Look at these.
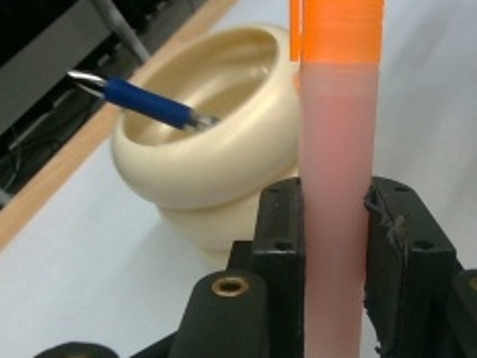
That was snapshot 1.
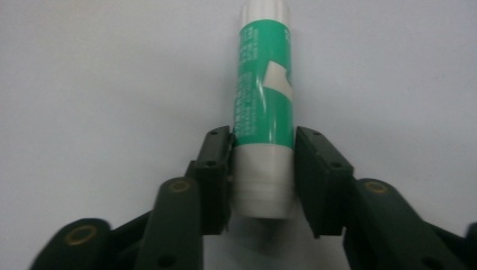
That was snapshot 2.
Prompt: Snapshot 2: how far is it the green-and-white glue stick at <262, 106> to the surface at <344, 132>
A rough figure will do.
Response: My estimate is 2 inches.

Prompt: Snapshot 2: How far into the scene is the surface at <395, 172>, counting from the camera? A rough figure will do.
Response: 4 inches or so.

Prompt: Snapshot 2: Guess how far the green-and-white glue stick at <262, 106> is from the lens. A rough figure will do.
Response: Depth: 3 inches.

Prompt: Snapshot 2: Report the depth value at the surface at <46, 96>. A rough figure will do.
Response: Somewhere near 5 inches.

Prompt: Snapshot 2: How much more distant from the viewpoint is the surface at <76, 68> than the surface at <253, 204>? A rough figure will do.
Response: Roughly 2 inches farther from the camera.

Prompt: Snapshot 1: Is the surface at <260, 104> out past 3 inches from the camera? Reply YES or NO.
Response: YES

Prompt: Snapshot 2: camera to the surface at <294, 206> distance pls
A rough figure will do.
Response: 3 inches, roughly.

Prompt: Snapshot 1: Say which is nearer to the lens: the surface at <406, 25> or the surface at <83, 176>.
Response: The nearer one is the surface at <406, 25>.

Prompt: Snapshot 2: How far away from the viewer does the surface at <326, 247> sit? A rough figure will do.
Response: The surface at <326, 247> sits about 4 inches away.

